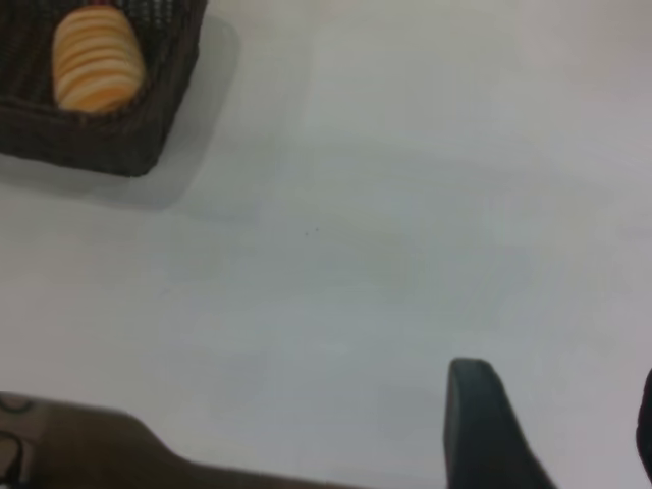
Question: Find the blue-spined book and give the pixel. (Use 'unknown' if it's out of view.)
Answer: unknown

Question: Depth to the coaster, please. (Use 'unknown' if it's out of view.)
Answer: unknown

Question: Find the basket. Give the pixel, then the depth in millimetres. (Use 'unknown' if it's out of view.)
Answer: (112, 143), 410 millimetres

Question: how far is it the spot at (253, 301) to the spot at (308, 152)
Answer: 134 millimetres

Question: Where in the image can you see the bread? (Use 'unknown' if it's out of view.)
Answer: (95, 56)

